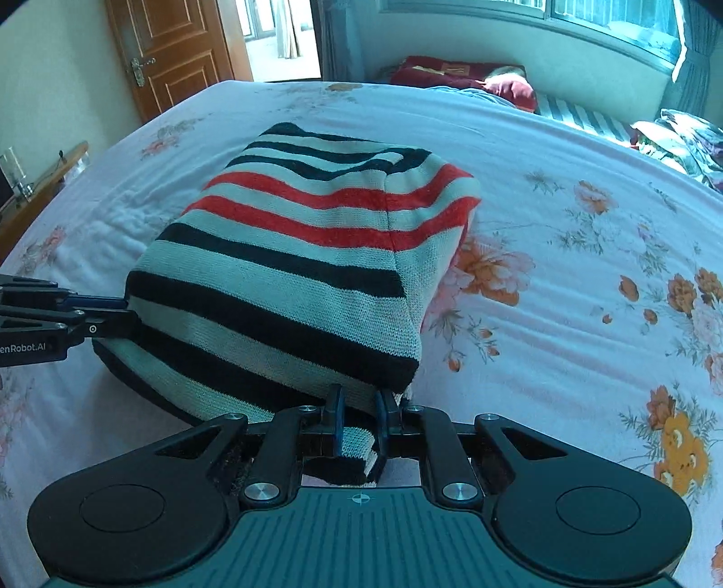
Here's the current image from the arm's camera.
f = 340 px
> please estimate depth for the spot at pixel (328, 375)
~150mm
> whats closer to the camera the spot at pixel (291, 35) or the spot at pixel (269, 534)
the spot at pixel (269, 534)
> Judge whether the spot at pixel (568, 76) lies more than 900mm away from the camera.
yes
> Give me the range from the camera to the spot at pixel (518, 67).
~1223mm
> Q: distance between the spot at pixel (328, 375) and the spot at pixel (187, 455)?
~85mm
> Distance, the spot at pixel (379, 48) to the spot at pixel (568, 76)?
~1043mm
> Camera-to-spot at pixel (379, 48) range?
~1450mm
> How far into the scene is the spot at pixel (187, 455), counting from the camera?
~70mm
